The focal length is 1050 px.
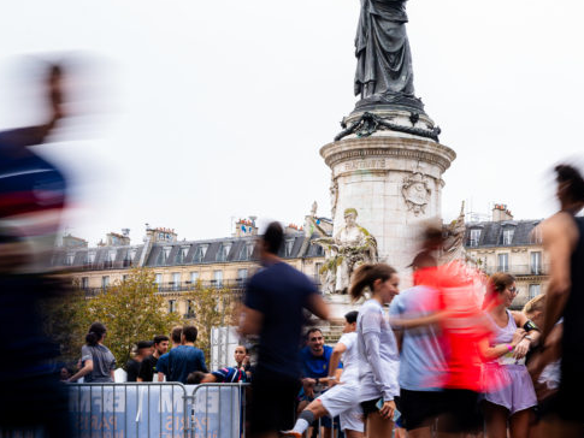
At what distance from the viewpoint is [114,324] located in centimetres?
7133

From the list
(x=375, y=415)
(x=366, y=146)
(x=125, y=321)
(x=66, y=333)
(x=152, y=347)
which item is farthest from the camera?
(x=125, y=321)

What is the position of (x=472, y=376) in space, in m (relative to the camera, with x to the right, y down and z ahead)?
(1.10, 0.96, 6.27)

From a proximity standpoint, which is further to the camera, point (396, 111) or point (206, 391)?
point (396, 111)

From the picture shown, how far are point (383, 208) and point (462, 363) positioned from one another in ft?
67.3

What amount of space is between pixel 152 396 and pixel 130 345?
58.7 m

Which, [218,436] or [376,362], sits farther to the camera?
[218,436]

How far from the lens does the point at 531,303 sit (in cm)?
883

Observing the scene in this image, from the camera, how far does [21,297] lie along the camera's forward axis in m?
3.90

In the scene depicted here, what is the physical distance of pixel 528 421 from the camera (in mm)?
8057

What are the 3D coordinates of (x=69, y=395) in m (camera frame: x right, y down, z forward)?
(-0.82, 0.66, 3.97)

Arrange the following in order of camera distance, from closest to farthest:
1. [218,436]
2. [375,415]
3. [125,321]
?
1. [375,415]
2. [218,436]
3. [125,321]

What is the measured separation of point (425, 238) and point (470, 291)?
1.54ft

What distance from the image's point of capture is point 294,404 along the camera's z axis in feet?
21.8

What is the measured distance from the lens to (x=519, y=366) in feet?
26.6

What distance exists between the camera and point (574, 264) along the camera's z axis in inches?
193

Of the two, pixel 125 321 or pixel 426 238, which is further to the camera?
pixel 125 321

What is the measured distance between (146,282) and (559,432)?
229ft

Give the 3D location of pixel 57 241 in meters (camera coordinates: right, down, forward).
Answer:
(-0.86, 0.09, 3.98)

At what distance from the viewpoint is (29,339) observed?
3868mm

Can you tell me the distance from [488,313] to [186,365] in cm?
705

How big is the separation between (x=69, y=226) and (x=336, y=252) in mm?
22873

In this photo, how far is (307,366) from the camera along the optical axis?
1358 centimetres
